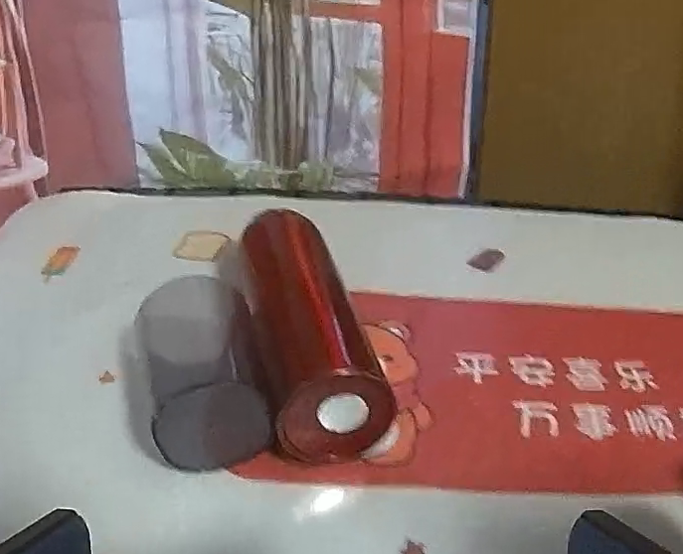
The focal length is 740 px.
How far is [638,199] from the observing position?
71.9 cm

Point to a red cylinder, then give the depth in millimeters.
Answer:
(313, 352), 380 millimeters

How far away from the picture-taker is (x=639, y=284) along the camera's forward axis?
53.6 centimetres

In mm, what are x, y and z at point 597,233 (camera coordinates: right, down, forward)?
(216, -39, 601)

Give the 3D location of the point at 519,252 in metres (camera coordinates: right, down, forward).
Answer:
(0.139, -0.020, 0.573)

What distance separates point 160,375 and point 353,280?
0.680 feet

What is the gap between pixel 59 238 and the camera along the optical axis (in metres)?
0.589

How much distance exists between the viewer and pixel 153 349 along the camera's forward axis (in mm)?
378

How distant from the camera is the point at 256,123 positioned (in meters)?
0.815

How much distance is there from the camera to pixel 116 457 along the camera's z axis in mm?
383

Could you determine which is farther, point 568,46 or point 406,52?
point 406,52

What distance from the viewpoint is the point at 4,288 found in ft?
1.730

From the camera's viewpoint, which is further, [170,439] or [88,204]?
[88,204]

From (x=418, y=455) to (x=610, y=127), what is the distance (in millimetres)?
467

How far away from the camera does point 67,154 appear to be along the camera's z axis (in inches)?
32.02

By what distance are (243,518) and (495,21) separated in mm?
603

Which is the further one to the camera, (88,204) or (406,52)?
(406,52)

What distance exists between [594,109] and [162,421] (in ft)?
1.823
